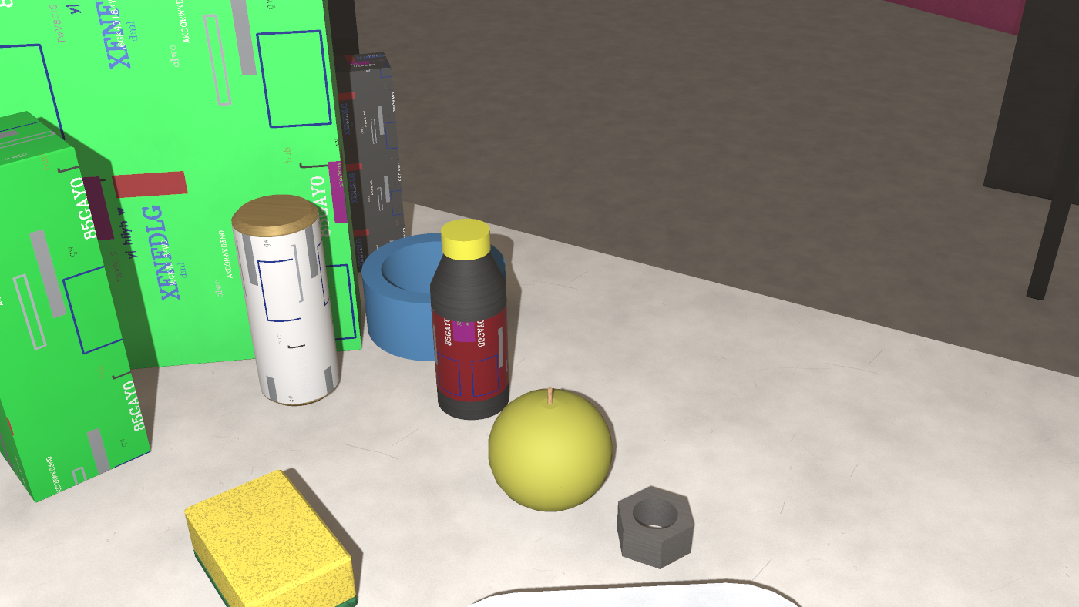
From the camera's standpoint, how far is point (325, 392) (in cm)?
70.8

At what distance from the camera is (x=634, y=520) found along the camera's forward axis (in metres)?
0.582

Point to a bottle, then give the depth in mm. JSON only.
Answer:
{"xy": [469, 323], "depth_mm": 654}

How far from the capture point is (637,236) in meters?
2.552

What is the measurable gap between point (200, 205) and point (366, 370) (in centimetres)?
15.8

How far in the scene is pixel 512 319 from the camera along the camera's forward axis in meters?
0.798

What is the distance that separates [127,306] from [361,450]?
0.196 metres

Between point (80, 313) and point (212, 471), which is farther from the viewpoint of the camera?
point (212, 471)

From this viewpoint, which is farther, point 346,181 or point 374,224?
point 374,224

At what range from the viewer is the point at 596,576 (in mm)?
574

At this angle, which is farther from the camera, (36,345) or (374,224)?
(374,224)

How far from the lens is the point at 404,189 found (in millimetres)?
2790

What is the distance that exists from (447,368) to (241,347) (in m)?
0.167

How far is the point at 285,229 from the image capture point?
0.639m

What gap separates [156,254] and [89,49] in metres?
0.140

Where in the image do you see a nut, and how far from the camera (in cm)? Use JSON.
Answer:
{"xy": [657, 514], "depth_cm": 60.3}

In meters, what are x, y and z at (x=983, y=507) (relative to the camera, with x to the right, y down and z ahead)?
(0.258, 0.119, 0.619)

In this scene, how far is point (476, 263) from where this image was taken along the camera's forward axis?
0.645 metres

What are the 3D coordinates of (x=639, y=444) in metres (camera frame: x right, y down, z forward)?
(0.063, 0.089, 0.671)
